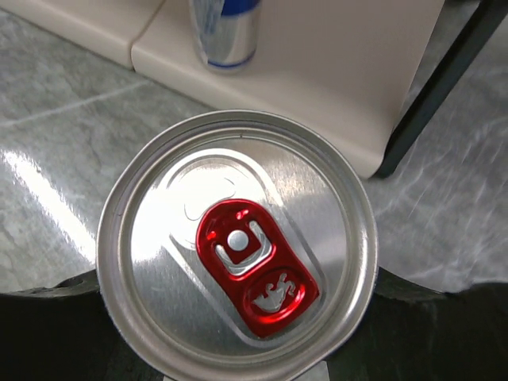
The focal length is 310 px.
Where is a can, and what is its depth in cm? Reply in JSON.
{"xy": [226, 24], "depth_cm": 20.5}
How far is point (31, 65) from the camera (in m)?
0.278
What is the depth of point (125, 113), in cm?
27.6
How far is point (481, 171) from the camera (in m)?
0.289
